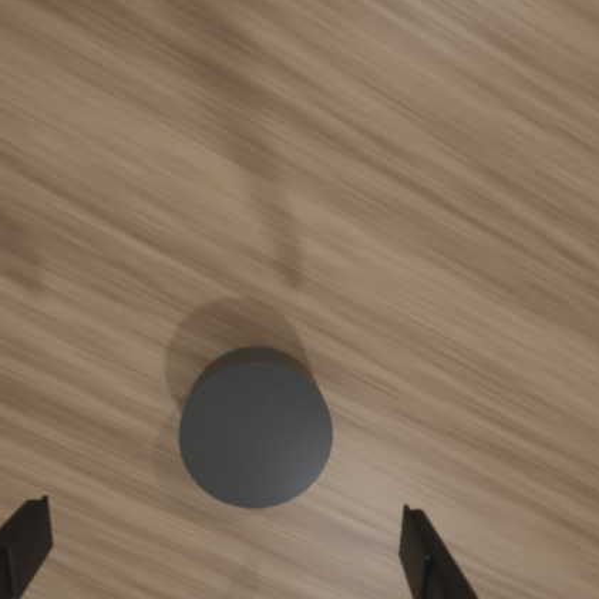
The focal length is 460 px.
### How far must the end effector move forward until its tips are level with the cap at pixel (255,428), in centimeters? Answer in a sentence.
Along the tool axis, the cap at pixel (255,428) sits beyond the tool tip by 4.1 centimeters.

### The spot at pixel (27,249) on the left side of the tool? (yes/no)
Yes

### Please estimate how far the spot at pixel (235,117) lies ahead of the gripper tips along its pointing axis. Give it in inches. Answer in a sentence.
To be level with the spot at pixel (235,117), the gripper must still advance 2.8 inches.

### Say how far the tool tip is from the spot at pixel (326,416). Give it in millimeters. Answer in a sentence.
The spot at pixel (326,416) lies roughly 50 millimeters from the fingertips.

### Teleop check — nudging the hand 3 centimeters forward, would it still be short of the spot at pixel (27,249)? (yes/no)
Yes

